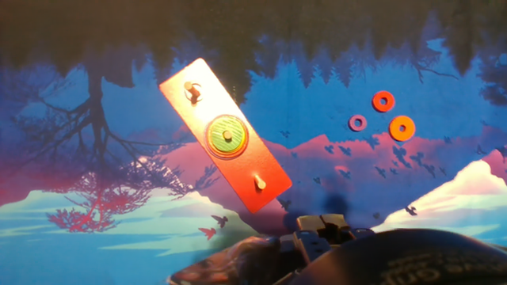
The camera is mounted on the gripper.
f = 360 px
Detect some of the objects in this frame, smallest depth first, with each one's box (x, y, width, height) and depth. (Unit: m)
green ring: [210, 117, 36, 36]; 0.372 m
orange ring: [206, 115, 43, 44]; 0.410 m
purple ring: [349, 115, 18, 16]; 0.423 m
orange ring: [372, 91, 23, 21]; 0.425 m
orange ring: [389, 116, 27, 26]; 0.434 m

